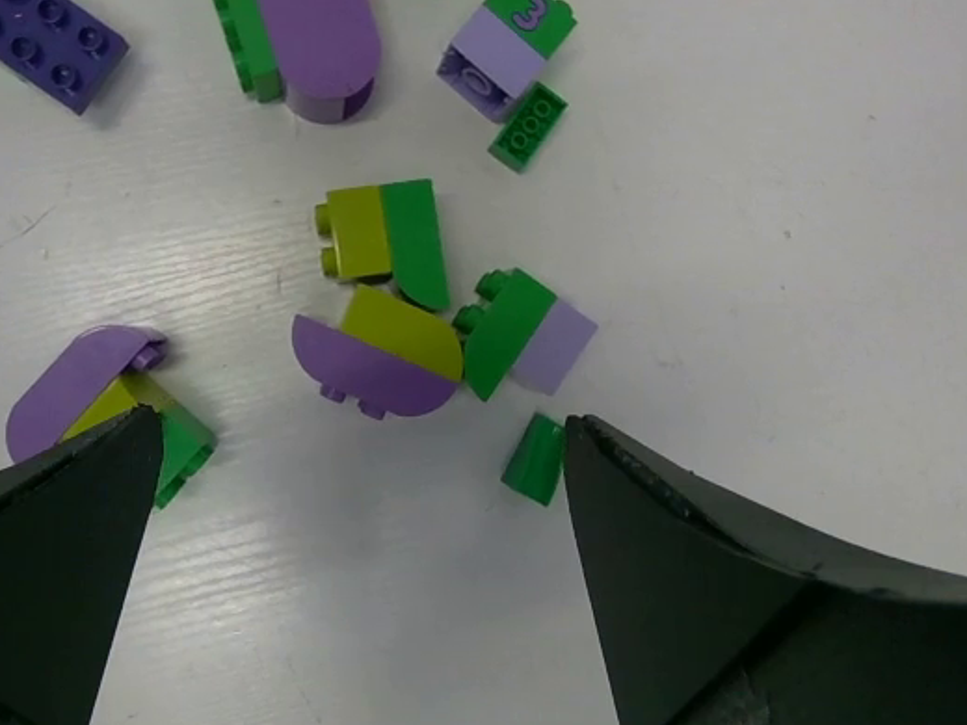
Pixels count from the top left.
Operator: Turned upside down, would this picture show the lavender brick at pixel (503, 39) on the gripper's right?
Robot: no
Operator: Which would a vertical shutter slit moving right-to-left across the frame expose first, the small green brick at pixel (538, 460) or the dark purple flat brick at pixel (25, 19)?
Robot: the small green brick
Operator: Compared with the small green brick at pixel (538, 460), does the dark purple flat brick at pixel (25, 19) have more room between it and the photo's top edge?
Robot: no
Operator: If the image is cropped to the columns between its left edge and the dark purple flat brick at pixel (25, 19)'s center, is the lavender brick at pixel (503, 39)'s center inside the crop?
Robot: no
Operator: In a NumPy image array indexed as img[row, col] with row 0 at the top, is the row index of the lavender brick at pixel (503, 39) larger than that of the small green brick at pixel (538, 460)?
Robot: no
